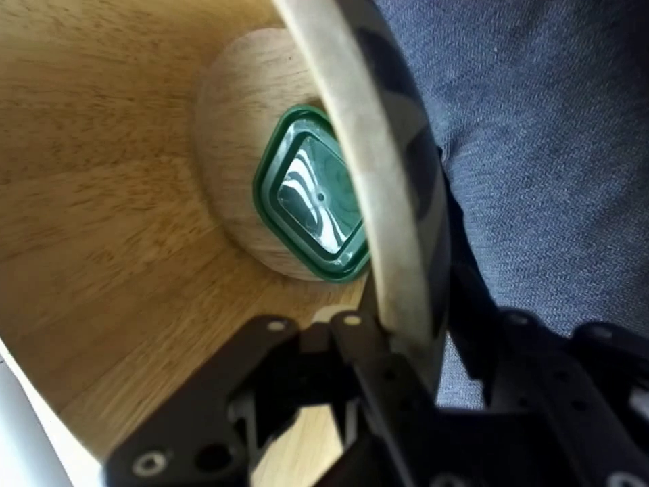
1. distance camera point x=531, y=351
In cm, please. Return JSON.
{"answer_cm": 10.8}
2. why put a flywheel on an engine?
It stores rotational energy and smooths out the uneven power pulses.
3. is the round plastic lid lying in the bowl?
It's squarish with rounded corners, not round.
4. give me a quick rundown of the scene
A dark gripper is at the rim of a wooden bowl seen from above. A green plastic lid-like container lies at the bottom of the bowl. There's blue-grey fabric off to the right and something pale at the lower left.
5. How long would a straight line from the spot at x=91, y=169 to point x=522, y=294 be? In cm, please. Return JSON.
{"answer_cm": 35.9}
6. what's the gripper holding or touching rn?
Looks like the rim of the wooden bowl.
